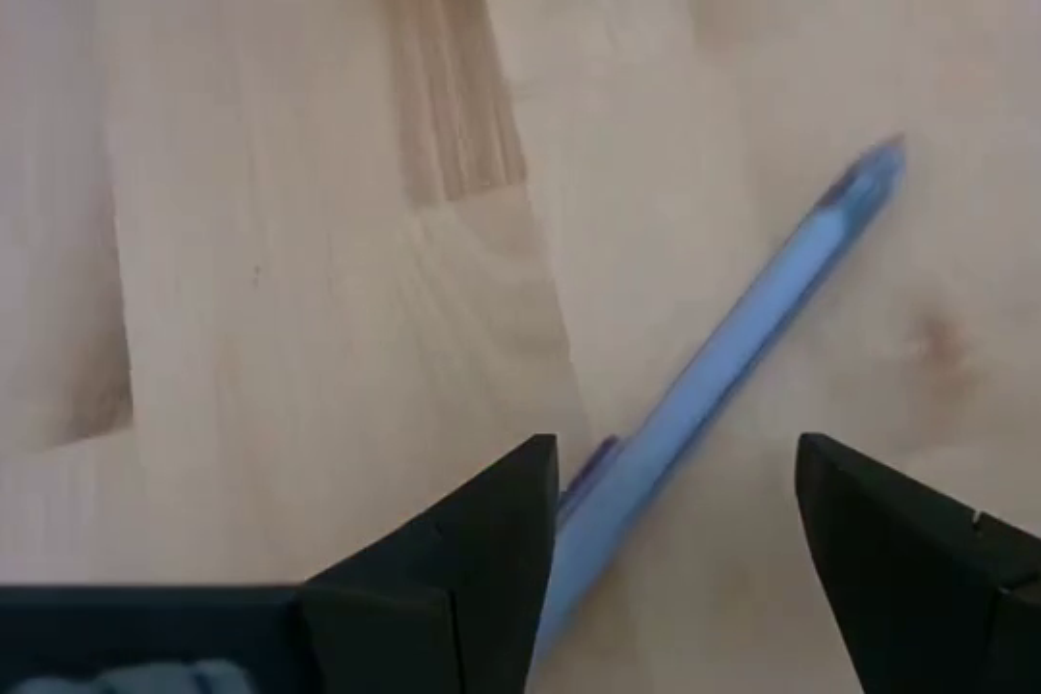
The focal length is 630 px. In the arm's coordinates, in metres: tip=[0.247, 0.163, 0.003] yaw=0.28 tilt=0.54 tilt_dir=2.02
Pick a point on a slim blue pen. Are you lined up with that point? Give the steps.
Slim blue pen: pixel (720, 367)
Spot straight below the gripper: (676, 456)
Offset right in the picture ≈ 0.008 m
Offset up in the picture ≈ 0.017 m
Picture right, in the arm's axes = (cos(yaw), sin(yaw)) = (cos(0.28), sin(0.28)) = (0.961, 0.276)
Picture up, in the arm's axes = (-sin(yaw), cos(yaw)) = (-0.276, 0.961)
Move = offset right · picture right + offset up · picture up = 0.008 · (0.961, 0.276) + 0.017 · (-0.276, 0.961) = (0.003, 0.019) m
Target = tip + move = (0.247, 0.163) + (0.003, 0.019) = (0.250, 0.182) m
Length of the move = √(0.003² + 0.019²) = 0.019 m
Lined up (within 0.02 m)? 0.019 < 0.02, so yes
